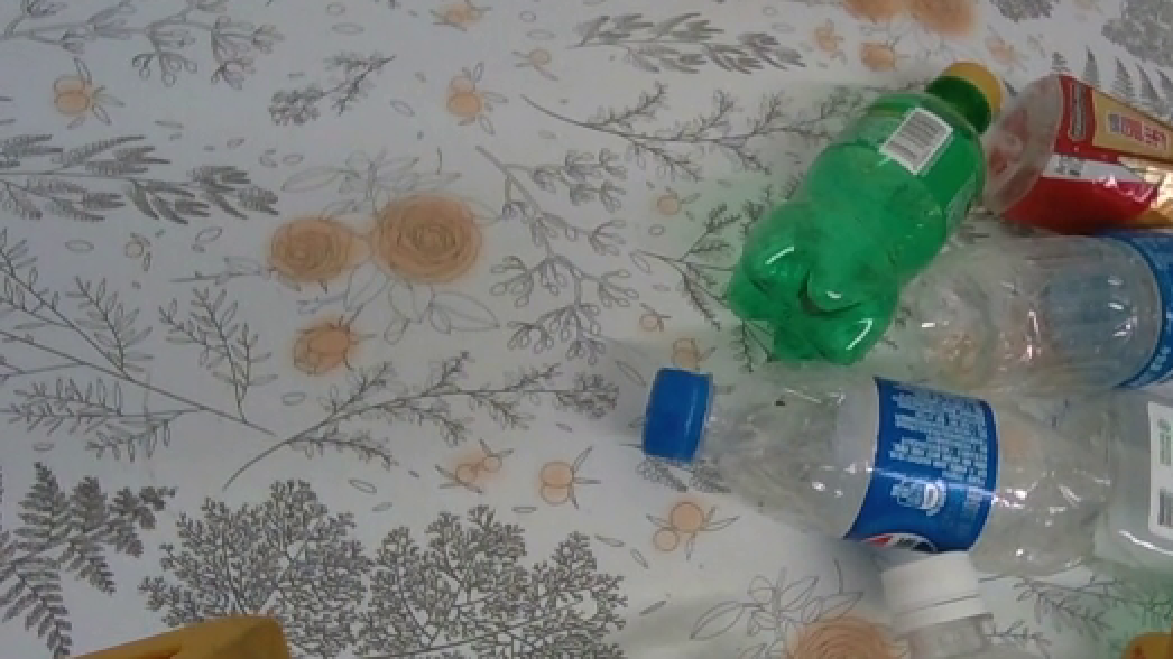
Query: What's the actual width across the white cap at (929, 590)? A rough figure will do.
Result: Approx. 20 mm.
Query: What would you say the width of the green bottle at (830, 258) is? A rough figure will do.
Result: Approx. 58 mm.
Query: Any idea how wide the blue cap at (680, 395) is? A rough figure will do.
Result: Approx. 20 mm.
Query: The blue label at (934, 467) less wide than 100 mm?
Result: Yes.
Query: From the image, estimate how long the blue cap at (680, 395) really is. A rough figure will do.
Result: Approx. 30 mm.
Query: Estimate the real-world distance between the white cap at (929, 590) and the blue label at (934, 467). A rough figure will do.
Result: Approx. 39 mm.
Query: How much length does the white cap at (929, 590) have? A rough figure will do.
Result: Approx. 28 mm.
